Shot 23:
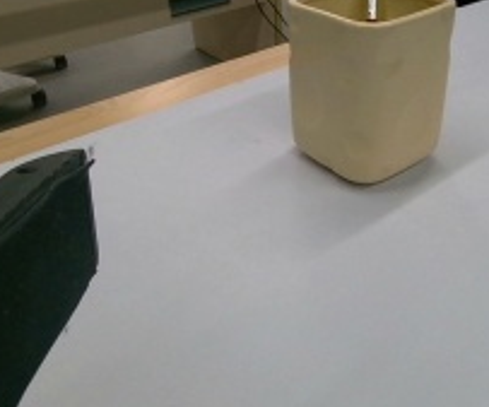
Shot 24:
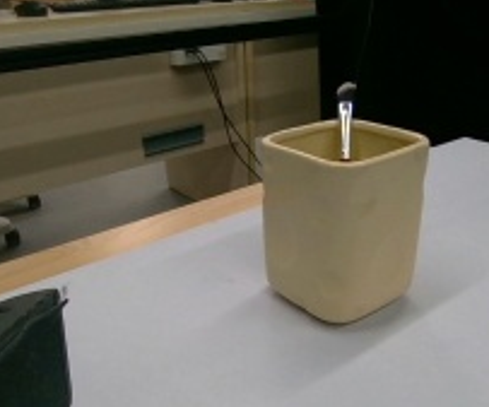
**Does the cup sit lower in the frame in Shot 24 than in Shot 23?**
yes

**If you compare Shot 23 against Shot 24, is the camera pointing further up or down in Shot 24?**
up

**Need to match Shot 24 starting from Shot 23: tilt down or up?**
up

